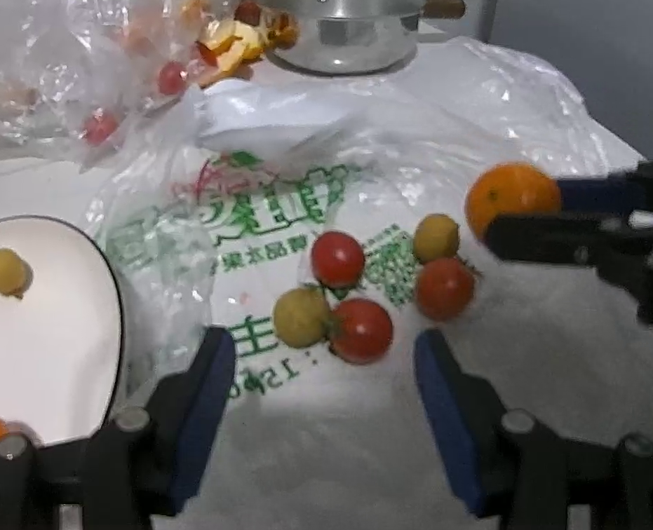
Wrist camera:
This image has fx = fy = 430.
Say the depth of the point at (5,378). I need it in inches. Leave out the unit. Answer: 6.3
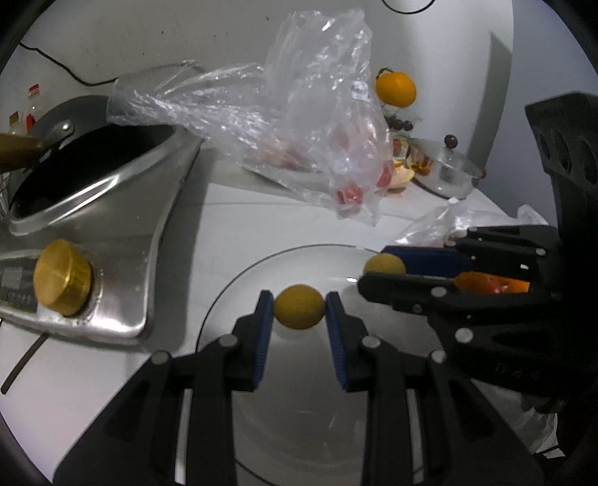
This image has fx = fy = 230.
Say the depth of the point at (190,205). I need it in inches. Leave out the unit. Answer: 10.5
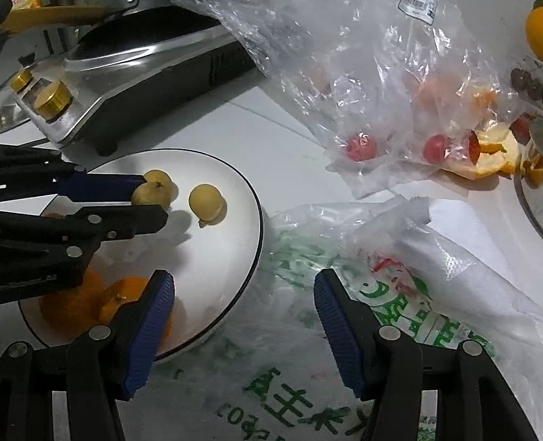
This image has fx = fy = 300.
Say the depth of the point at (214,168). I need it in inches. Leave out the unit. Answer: 8.4
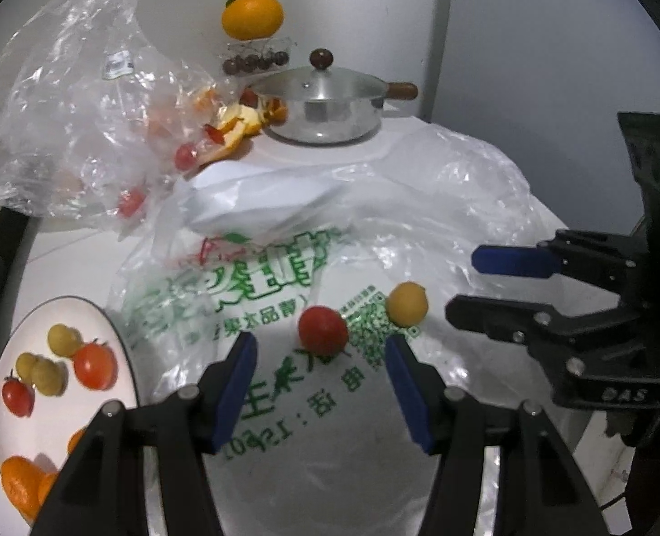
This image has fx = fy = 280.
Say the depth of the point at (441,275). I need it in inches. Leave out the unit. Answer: 7.3
